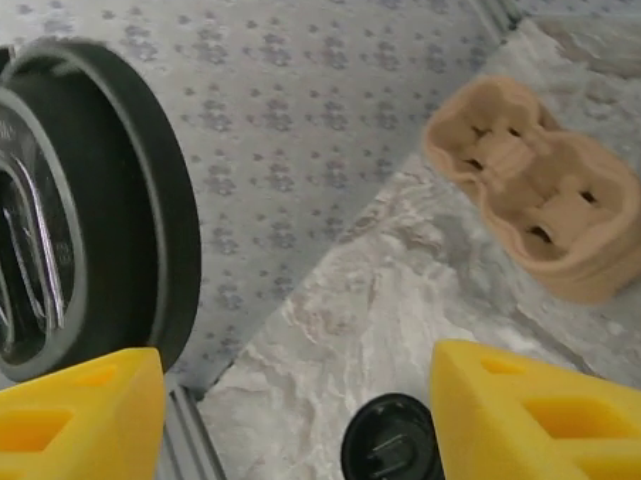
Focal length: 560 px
How much lateral travel brings the tool tip in line with the brown pulp cup carrier in centimeters? No need to be exact. Number only. Positive means right.
=> 22
How much does the wrist need to advance for the fingertips to be even with the brown pulp cup carrier in centimeters? No need to be exact. Number only.
=> 34
